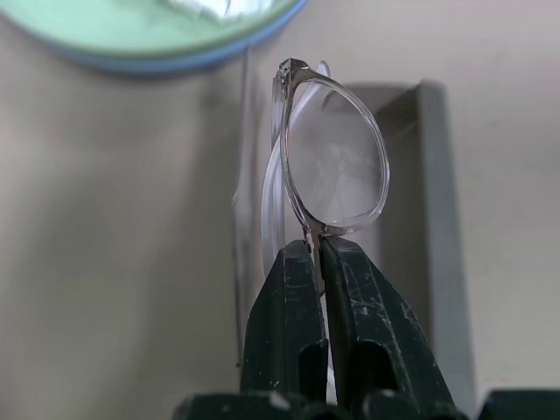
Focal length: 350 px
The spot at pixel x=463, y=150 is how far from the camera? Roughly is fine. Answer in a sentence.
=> That's 7 inches.
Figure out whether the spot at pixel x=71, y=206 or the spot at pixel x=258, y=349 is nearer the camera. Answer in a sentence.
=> The closer one is the spot at pixel x=258, y=349.
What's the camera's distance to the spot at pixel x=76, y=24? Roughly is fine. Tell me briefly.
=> Close to 7 inches.
